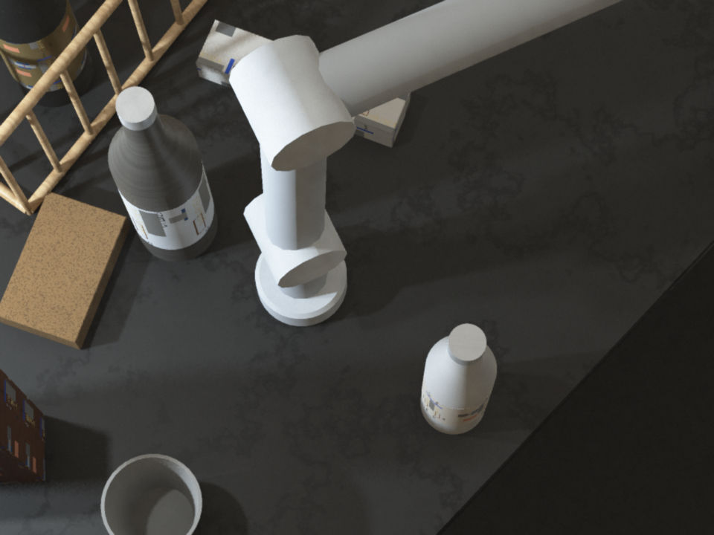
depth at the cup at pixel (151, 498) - 1.51m
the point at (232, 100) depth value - 1.62m
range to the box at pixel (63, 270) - 1.54m
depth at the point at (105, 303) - 1.56m
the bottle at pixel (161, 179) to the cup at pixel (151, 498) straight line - 0.31m
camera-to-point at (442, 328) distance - 1.55m
